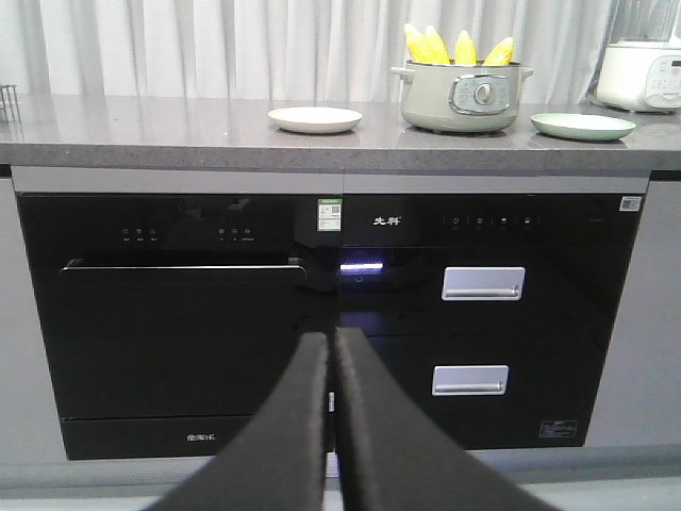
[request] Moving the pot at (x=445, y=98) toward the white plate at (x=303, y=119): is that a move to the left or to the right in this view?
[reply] left
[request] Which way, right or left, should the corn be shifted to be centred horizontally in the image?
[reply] left
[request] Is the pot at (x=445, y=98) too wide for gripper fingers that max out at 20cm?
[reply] No.
